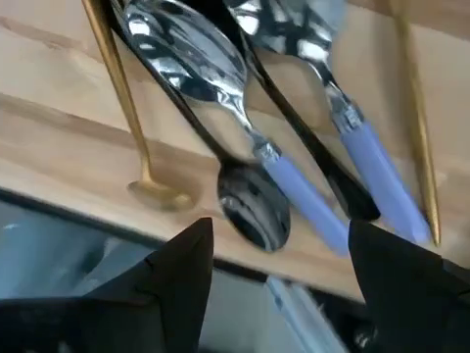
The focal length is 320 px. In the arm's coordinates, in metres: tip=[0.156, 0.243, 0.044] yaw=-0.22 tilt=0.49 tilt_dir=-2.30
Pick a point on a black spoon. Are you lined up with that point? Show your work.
Black spoon: pixel (254, 207)
Going straight down, the gripper lands at: (312, 137)
Error right in the image ≈ -0.026 m
Error up in the image ≈ -0.047 m
Image right, in the arm's axes = (cos(yaw), sin(yaw)) = (cos(-0.22), sin(-0.22)) = (0.976, -0.218)
Image up, in the arm's axes = (-sin(yaw), cos(yaw)) = (0.218, 0.976)
Move = error right × image right + error up × image up = -0.026 × (0.976, -0.218) + (-0.047) × (0.218, 0.976) = (-0.036, -0.040) m
Target = tip + move = (0.156, 0.243) + (-0.036, -0.040) = (0.120, 0.203) m
Length of the move = √((-0.036)² + (-0.040)²) = 0.054 m
Lined up (within 0.02 m)? 0.054 ≥ 0.02, so no
